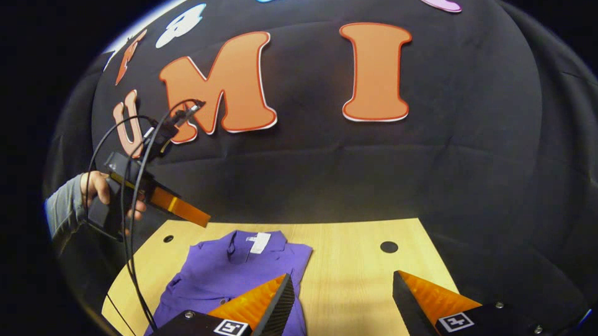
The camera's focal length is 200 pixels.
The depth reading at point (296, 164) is 542 mm.
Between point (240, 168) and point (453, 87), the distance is 630 mm.
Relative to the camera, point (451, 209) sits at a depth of 525 mm.
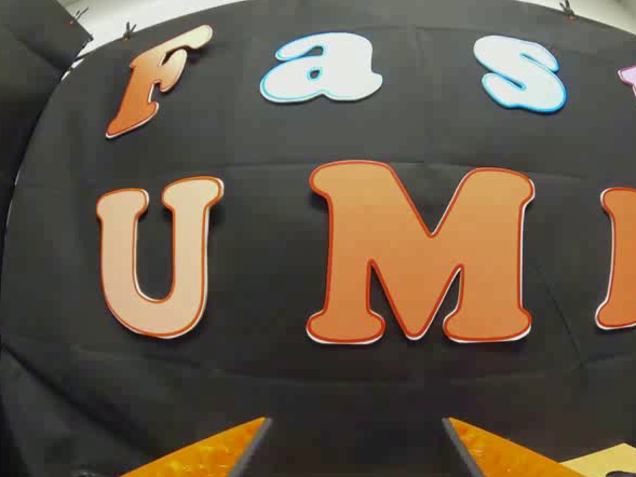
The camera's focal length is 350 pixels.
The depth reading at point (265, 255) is 586 mm.
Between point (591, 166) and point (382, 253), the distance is 474 mm.
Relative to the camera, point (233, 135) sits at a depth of 632 mm.
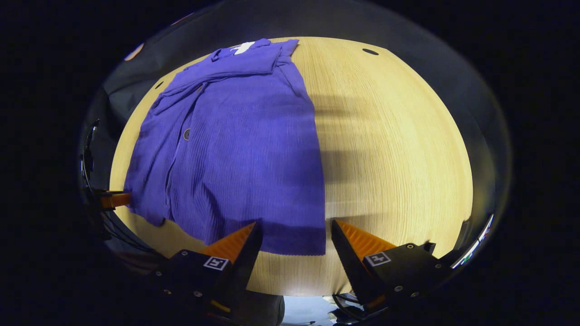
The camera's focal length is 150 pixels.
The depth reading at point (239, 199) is 147 mm.
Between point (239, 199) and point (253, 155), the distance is 57 mm.
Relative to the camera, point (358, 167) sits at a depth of 153 mm.
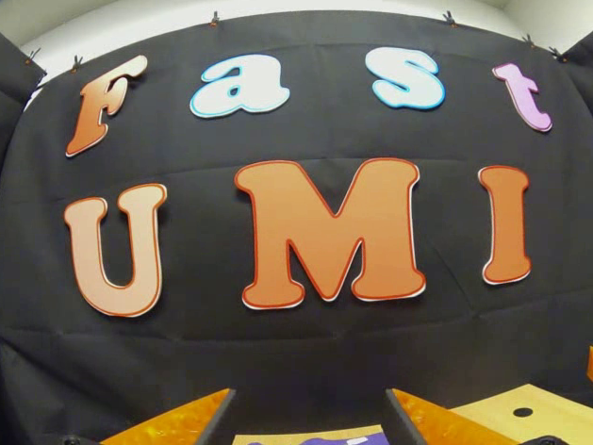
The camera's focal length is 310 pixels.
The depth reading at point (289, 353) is 608 mm.
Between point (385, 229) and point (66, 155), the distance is 902 mm.
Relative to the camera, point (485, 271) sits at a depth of 590 mm.
